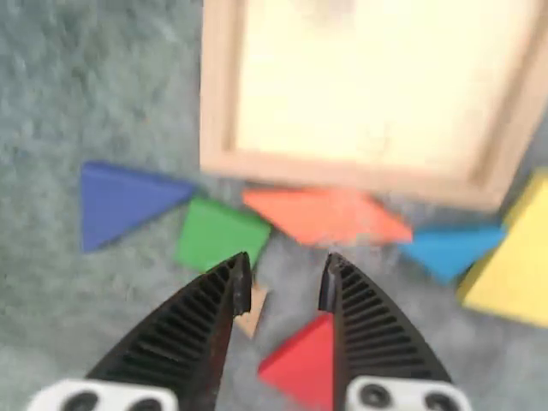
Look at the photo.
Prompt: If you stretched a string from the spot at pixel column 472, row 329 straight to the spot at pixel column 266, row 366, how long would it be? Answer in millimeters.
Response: 110

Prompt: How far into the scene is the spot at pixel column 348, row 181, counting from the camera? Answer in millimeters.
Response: 157

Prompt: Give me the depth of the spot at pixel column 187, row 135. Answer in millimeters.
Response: 160

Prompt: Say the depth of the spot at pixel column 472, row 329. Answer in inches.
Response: 7.9

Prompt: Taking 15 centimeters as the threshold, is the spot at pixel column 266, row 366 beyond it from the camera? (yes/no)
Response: Yes

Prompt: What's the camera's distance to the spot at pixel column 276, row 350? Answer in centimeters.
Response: 21.5

